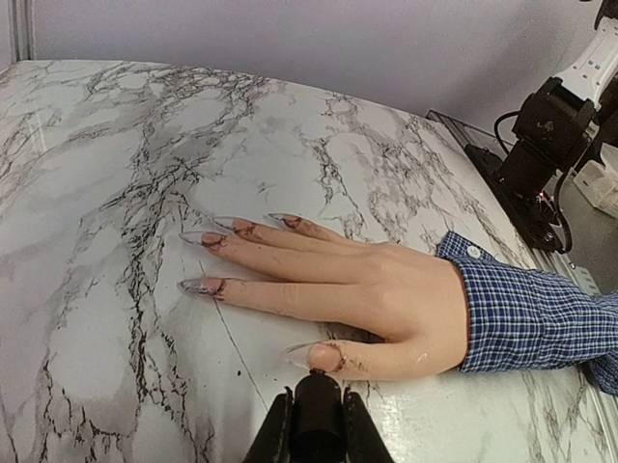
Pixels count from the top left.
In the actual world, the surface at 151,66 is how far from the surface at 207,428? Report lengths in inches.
17.0 inches
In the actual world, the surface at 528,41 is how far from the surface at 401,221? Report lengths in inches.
18.4 inches
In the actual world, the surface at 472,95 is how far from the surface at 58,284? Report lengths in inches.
24.0 inches
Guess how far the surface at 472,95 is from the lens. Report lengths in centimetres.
49.0 centimetres
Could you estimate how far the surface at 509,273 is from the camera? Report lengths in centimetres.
17.6 centimetres
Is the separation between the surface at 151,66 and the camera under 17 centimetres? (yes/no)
no
